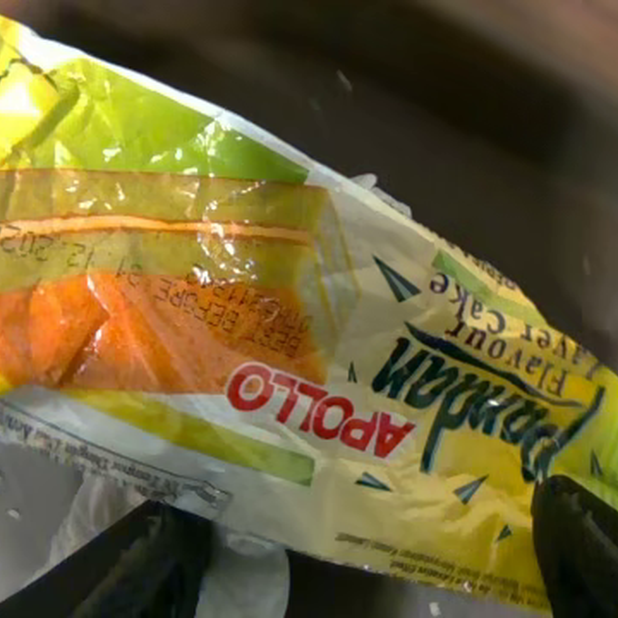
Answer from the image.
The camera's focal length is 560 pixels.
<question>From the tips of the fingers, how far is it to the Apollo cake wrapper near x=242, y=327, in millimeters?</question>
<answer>42</answer>
